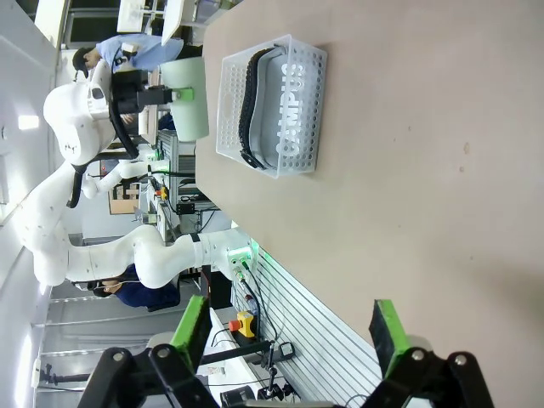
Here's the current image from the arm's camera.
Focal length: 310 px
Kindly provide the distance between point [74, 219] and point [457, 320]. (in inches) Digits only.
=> 200.6
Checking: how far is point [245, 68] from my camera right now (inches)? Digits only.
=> 25.1
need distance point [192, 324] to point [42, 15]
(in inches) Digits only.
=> 208.9
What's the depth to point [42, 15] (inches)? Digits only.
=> 117.2
